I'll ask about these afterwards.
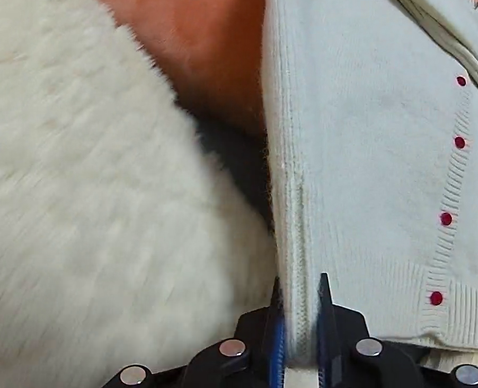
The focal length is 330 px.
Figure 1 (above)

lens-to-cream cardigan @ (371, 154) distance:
23.0 centimeters
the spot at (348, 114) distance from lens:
23.1 centimeters
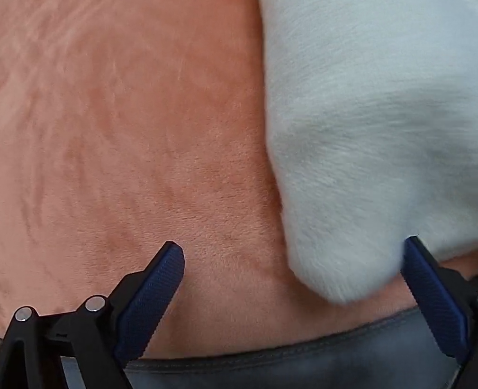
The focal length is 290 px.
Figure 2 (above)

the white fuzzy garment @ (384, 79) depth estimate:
9.5 centimeters
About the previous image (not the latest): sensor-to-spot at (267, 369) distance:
7.4 centimeters
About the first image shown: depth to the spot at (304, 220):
11.6 centimeters
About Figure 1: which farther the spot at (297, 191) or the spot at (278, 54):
the spot at (278, 54)
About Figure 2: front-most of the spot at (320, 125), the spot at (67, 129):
the spot at (320, 125)
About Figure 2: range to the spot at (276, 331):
15.0 centimeters
